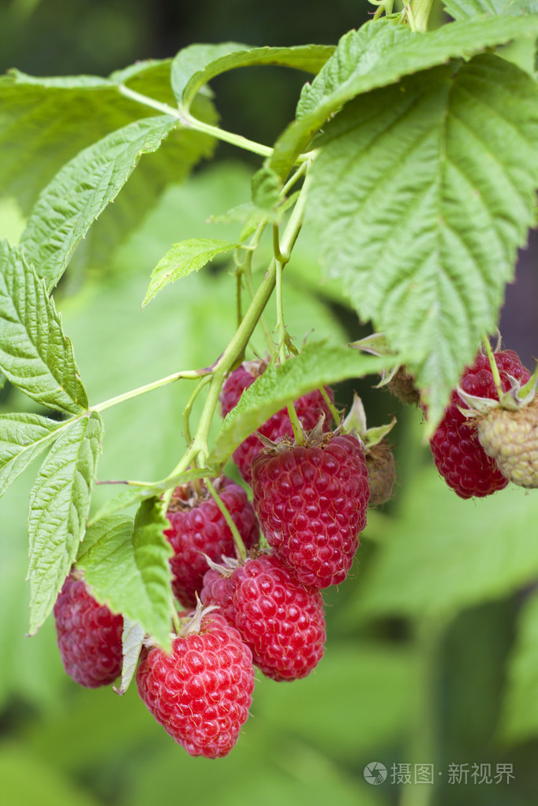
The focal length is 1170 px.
Input: How long is the green stem located at 239,342, measured along its longest visible side? Roughly is fine.
Output: 2 in
